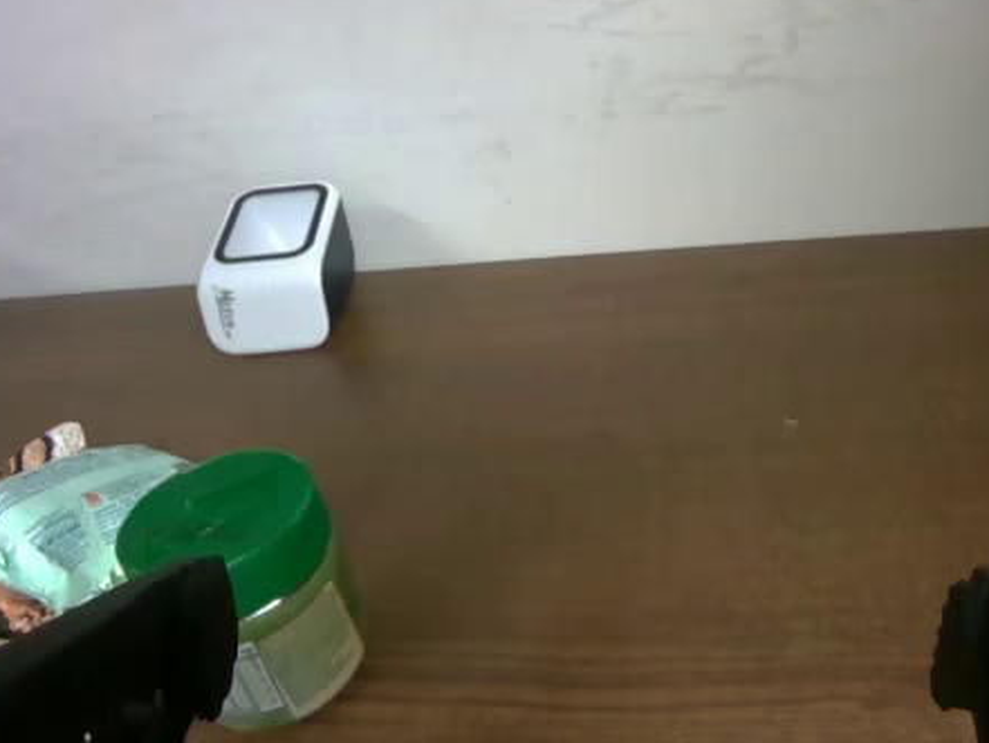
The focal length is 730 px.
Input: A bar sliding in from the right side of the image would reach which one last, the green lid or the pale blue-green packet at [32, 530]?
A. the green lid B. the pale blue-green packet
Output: B. the pale blue-green packet
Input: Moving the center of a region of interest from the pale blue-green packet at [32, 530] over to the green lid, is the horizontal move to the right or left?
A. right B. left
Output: A. right
